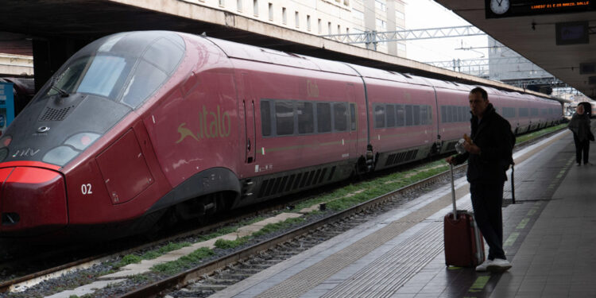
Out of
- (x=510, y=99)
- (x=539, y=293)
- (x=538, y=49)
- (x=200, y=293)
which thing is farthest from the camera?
(x=510, y=99)

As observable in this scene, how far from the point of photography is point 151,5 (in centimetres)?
1409

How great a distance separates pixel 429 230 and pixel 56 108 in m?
5.28

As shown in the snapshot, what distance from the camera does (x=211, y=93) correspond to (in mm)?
10758

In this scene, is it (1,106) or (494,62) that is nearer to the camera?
(1,106)

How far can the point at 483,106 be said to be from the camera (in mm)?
6859

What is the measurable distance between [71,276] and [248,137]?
14.9 feet

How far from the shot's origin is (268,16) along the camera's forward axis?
61.2 metres

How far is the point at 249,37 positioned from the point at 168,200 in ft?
32.8

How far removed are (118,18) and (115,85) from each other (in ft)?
20.3

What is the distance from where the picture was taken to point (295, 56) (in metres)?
15.2

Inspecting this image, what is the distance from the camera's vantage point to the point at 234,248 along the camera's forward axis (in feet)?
31.9

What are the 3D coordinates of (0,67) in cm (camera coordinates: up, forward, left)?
(415, 3622, 1523)

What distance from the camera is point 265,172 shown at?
12.6 m

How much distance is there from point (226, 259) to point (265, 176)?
13.9 feet

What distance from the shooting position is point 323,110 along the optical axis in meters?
15.3

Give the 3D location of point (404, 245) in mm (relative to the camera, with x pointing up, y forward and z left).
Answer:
(-1191, 8766, -1324)

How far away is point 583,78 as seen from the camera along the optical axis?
1715 inches

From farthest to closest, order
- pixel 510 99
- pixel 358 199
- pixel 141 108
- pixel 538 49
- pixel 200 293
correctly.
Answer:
pixel 510 99
pixel 538 49
pixel 358 199
pixel 141 108
pixel 200 293

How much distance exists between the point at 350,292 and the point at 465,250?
136cm

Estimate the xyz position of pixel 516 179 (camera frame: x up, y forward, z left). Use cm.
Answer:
(-74, 1681, -518)

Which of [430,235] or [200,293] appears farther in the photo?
[430,235]

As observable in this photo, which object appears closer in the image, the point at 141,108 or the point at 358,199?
the point at 141,108
